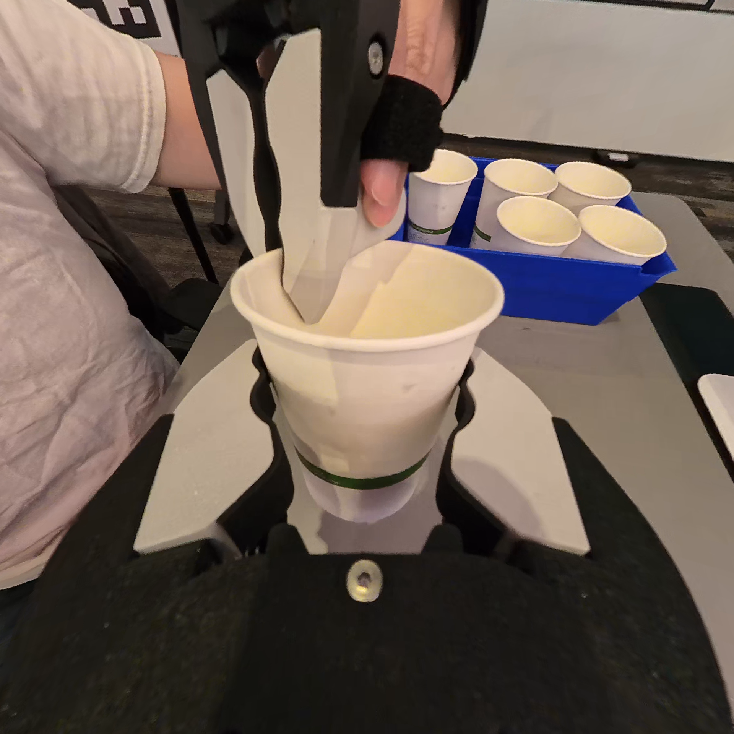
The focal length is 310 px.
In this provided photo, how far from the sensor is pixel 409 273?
5.28 inches

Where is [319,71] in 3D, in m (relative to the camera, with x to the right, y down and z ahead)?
(-0.013, -0.079, 0.082)

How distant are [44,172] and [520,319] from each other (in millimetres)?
504

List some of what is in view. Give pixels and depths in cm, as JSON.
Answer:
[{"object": "white paper cup", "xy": [365, 397], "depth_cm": 9.0}, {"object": "pale grey table", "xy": [556, 357], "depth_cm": 37.5}]

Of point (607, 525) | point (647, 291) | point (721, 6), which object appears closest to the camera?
point (607, 525)

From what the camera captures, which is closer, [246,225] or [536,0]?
[246,225]

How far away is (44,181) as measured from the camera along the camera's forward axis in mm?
253

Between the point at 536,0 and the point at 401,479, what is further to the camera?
the point at 536,0

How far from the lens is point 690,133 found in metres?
2.215

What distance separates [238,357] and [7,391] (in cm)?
25.0

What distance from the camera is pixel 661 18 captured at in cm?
181.1

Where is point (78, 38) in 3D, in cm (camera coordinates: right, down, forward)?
(-21.3, -24.2, 22.7)

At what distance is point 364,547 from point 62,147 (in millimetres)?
413

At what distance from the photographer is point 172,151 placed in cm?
28.5

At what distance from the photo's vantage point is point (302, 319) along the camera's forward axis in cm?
13.5

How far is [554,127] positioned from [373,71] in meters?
3.095

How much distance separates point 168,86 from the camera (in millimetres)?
263

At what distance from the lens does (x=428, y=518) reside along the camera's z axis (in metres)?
0.273
